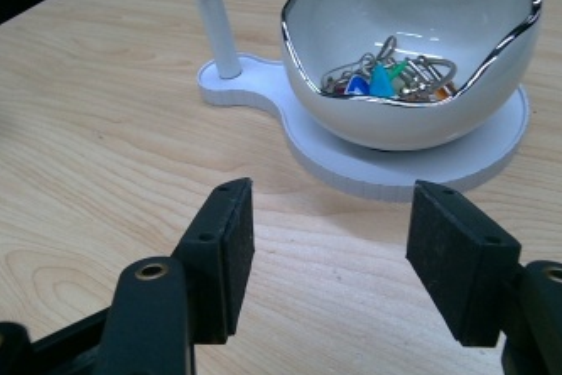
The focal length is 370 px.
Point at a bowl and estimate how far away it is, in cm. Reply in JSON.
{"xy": [454, 39], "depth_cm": 24.2}
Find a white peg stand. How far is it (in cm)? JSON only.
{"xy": [372, 174], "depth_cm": 22.1}
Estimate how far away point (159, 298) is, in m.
0.06
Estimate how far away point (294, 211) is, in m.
0.23
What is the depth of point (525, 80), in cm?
27.8
